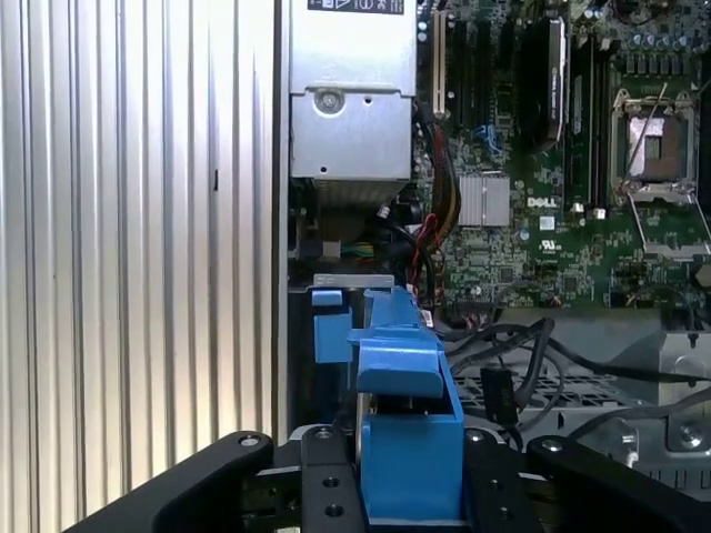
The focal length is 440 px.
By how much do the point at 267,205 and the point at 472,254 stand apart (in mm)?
184

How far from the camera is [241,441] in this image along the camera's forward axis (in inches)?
4.37

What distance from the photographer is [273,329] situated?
0.227m

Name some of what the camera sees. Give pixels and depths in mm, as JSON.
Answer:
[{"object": "disk", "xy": [406, 422], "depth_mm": 104}, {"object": "grey power supply", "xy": [347, 123], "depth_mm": 227}, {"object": "green motherboard", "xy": [556, 222], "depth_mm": 383}]

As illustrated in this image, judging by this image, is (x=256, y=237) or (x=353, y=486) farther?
(x=256, y=237)

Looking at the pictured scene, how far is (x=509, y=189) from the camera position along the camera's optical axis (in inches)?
14.90

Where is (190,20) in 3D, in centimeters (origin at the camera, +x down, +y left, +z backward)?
(-22.0, 14.3, -38.1)

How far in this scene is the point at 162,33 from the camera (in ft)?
1.242

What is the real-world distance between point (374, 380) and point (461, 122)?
314 millimetres

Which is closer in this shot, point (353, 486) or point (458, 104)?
point (353, 486)

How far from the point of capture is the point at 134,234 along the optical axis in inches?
14.89

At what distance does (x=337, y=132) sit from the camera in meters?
0.227

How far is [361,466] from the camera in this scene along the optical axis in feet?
0.339

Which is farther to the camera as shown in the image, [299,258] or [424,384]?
[299,258]

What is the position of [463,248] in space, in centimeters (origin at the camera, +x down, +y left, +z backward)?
(-2.1, -9.4, -37.8)

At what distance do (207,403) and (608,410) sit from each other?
0.317 meters

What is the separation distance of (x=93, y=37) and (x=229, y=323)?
0.272 meters

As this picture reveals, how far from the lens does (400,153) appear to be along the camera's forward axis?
229 mm
